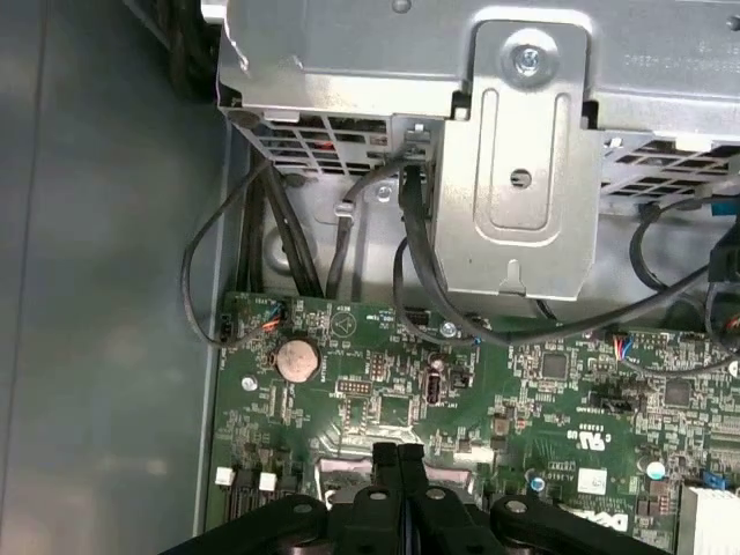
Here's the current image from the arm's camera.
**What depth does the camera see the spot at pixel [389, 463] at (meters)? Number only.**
0.136

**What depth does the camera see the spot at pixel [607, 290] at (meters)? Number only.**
0.230

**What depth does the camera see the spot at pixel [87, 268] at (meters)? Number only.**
0.123

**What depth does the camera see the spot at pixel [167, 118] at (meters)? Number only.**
0.162

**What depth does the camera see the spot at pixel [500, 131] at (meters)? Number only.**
0.139

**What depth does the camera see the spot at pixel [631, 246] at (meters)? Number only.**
0.207

